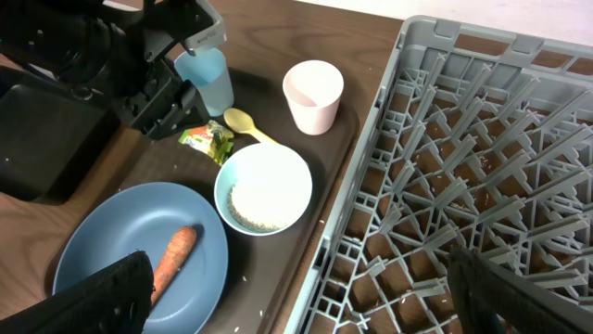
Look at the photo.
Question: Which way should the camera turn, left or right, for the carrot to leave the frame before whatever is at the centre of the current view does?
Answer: Right.

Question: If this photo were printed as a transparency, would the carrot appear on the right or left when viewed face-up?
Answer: Left.

